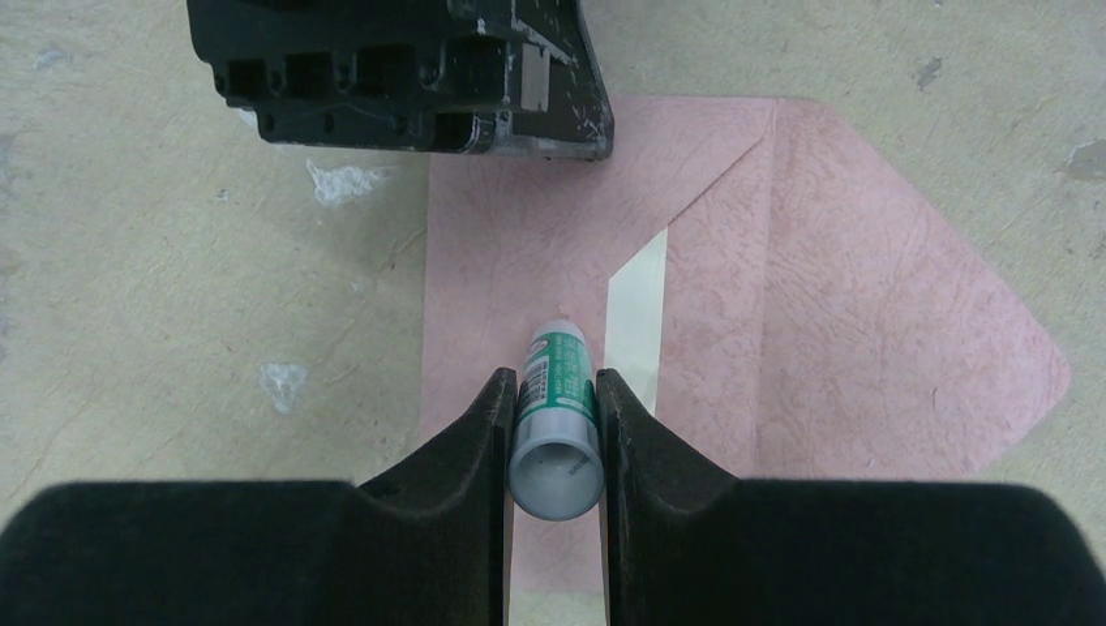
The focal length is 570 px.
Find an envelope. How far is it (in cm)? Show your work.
Location: (858, 359)
Edges: (427, 275), (1017, 297)
Apparent span = √((1017 - 427)² + (297 - 275)²) = 590 px
True span ≈ 19.2 cm
Distance = focal length · true span / apparent span = 570 · 19.2 / 590 = 18.5 cm
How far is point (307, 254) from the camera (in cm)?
18.8
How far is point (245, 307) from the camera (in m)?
0.190
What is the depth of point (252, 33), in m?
0.103
